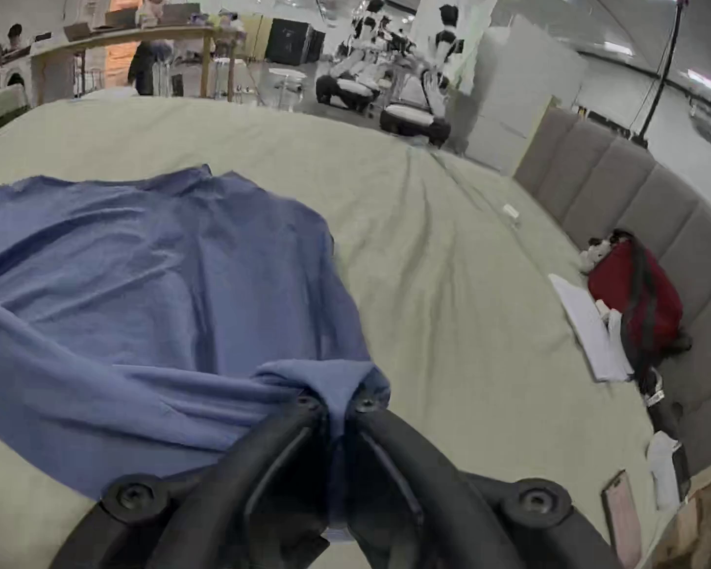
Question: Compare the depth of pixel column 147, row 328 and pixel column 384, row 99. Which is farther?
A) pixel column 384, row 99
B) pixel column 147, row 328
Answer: A) pixel column 384, row 99

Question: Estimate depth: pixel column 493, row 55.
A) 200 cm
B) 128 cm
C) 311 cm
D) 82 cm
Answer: A) 200 cm

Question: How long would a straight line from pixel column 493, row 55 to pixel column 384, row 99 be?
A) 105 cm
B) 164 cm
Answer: B) 164 cm

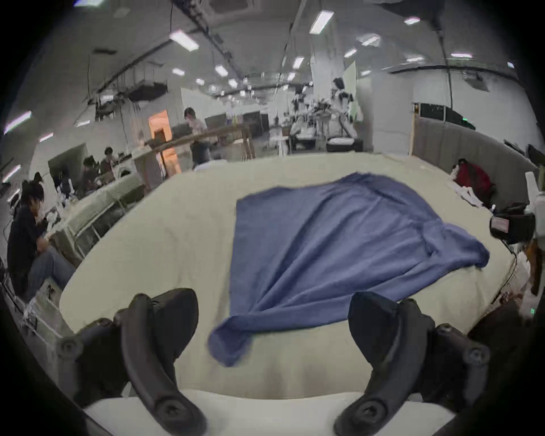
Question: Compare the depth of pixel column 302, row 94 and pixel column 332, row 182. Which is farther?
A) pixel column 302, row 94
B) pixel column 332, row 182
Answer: A) pixel column 302, row 94

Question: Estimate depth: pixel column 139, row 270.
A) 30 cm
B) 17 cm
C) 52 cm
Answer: A) 30 cm

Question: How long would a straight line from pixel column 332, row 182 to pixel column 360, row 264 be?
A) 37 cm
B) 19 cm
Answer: A) 37 cm

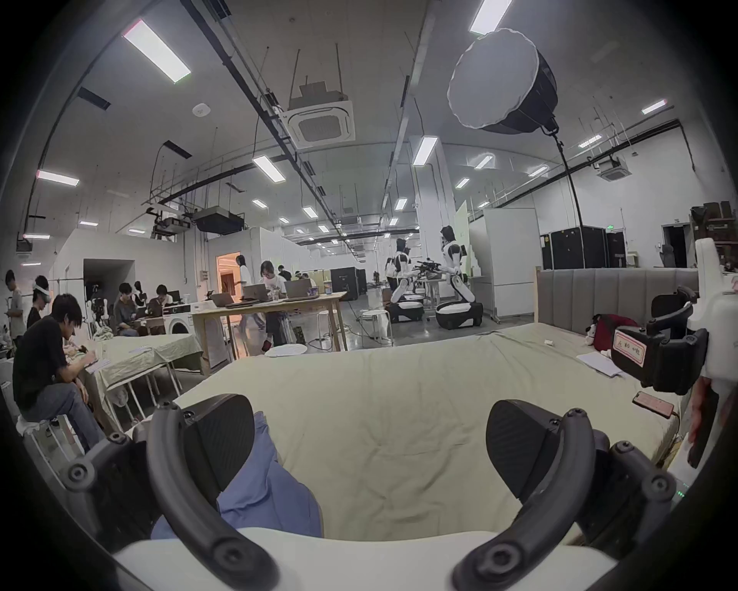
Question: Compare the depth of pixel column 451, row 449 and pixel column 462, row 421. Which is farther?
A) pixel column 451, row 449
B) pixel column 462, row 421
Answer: B) pixel column 462, row 421

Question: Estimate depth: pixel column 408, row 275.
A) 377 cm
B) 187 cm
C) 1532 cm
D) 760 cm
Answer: A) 377 cm

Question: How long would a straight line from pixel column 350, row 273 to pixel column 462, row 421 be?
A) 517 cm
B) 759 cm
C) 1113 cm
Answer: B) 759 cm

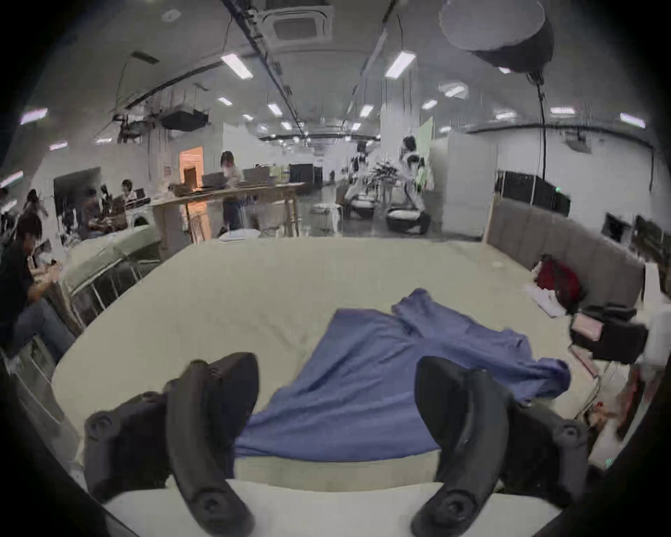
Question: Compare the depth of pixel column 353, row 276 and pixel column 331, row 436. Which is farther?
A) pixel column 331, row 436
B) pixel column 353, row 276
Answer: B) pixel column 353, row 276

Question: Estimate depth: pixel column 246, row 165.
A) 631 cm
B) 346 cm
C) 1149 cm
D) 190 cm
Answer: A) 631 cm

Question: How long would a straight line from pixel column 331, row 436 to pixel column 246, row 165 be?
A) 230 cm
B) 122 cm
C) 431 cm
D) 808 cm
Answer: D) 808 cm

